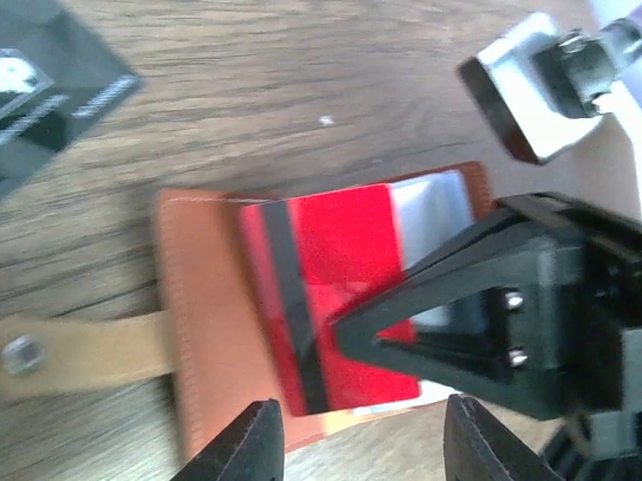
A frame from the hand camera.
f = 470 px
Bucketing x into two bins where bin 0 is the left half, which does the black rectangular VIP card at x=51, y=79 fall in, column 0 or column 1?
column 0
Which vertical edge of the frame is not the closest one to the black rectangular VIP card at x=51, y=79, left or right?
right
